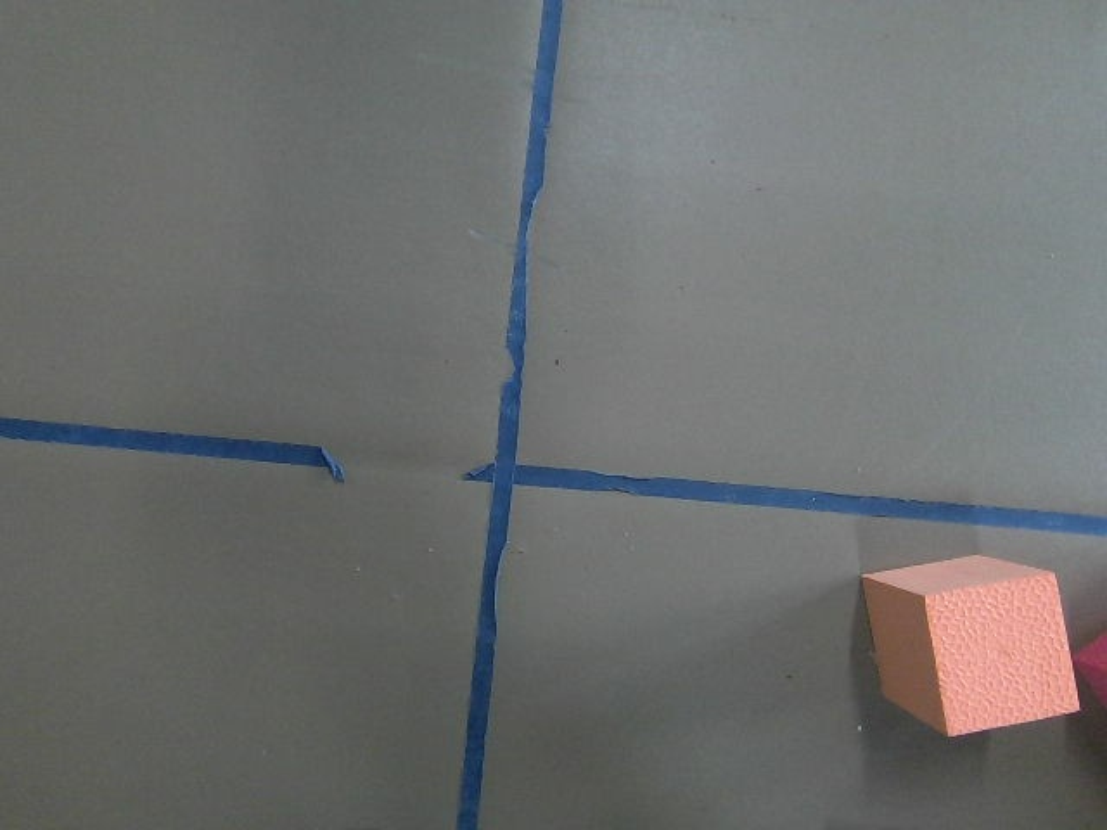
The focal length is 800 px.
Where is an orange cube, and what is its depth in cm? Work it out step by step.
Location: (971, 640)
Edges: (878, 660), (1064, 627)
Apparent size = sqrt((1064 - 878)^2 + (660 - 627)^2) = 189 px
True size: about 8.1 cm
Depth = focal length * true size / apparent size = 800 * 8.1 / 189 = 34.3 cm
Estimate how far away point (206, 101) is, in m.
0.40
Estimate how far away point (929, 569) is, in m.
0.38
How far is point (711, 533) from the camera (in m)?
0.40
